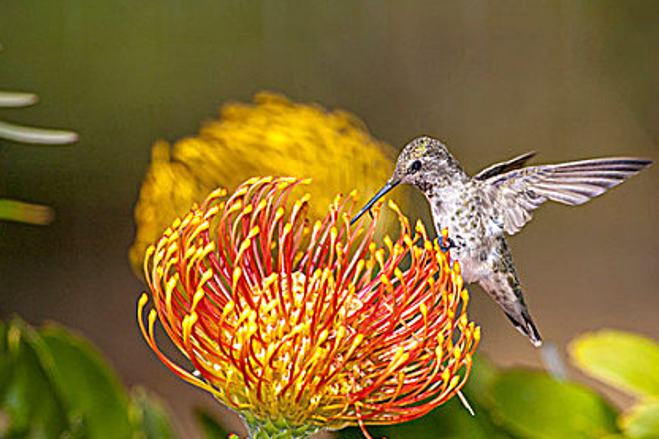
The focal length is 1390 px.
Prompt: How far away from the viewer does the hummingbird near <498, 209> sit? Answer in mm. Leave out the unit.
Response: 418

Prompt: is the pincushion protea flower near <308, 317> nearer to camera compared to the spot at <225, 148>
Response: yes

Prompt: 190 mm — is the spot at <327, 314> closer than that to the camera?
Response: no

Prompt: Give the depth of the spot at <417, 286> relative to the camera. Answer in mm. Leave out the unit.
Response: 401

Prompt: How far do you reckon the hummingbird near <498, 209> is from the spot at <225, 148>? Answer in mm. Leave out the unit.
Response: 192

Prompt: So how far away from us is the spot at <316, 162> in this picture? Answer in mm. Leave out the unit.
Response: 522

